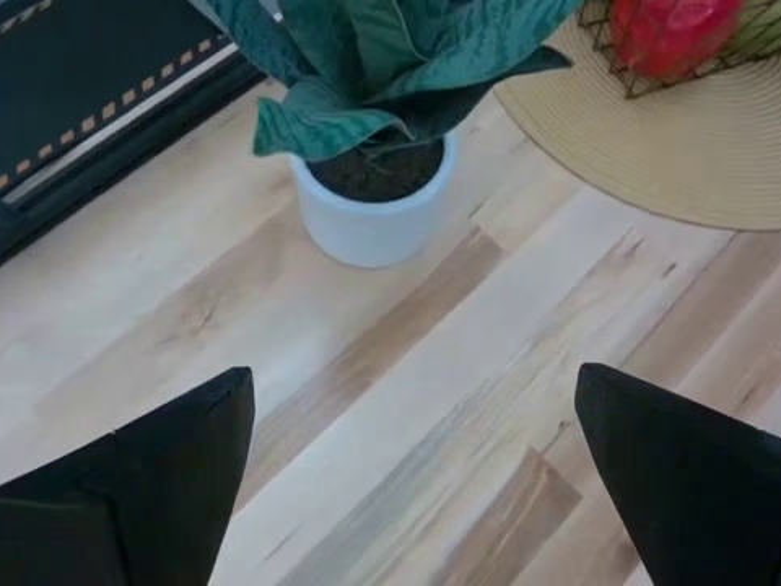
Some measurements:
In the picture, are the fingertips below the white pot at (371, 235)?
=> yes
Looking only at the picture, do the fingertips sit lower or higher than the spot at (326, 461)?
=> higher
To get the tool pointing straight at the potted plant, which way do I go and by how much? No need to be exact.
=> left 0 cm and up 7 cm
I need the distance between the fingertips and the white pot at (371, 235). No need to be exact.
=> about 20 cm
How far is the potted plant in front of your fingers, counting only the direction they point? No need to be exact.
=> about 15 cm
